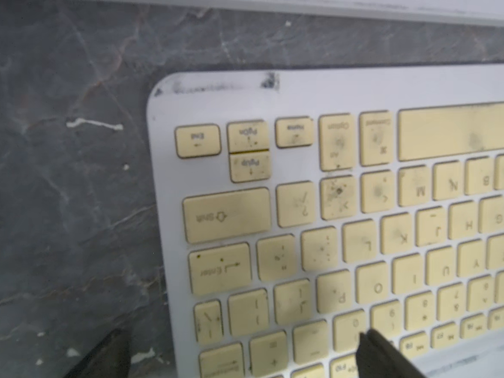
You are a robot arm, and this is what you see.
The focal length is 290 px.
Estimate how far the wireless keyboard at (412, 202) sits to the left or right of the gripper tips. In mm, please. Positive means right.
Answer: 68
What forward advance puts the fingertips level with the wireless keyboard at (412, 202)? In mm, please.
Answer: 37
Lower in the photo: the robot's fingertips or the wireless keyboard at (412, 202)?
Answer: the robot's fingertips
